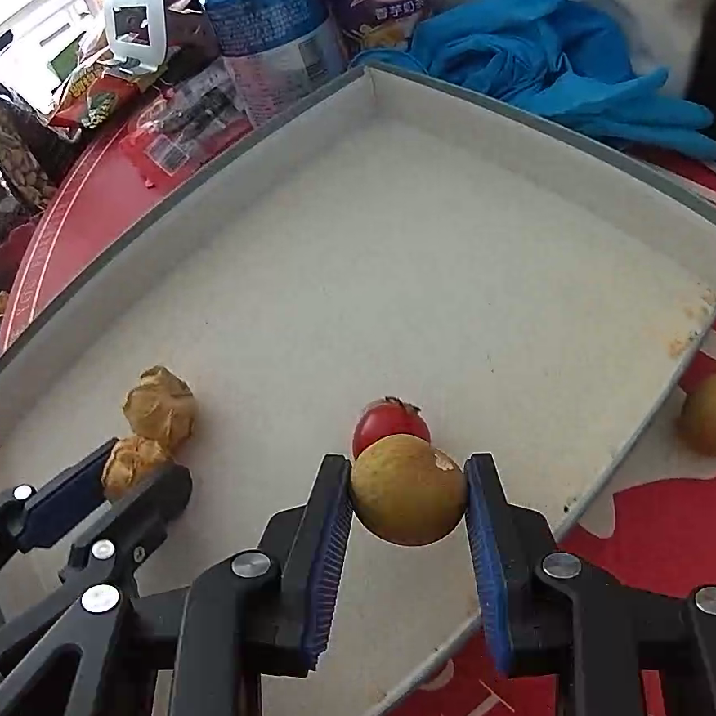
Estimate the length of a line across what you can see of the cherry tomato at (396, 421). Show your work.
Physical size ≈ 2.0 cm
Edge pixels: (354, 431), (421, 416)
Size in pixels = √((421 - 354)² + (431 - 416)²) = 69 px
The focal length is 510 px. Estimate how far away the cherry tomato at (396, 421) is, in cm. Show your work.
Depth = focal length · physical size / size in pixels = 510 · 2.0 / 69 = 14.8 cm
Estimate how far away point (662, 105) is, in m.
0.20
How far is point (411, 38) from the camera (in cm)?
25.2
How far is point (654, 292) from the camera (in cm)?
17.5
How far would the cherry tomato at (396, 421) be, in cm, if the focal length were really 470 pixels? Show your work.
Depth = focal length · physical size / size in pixels = 470 · 2.0 / 69 = 13.6 cm
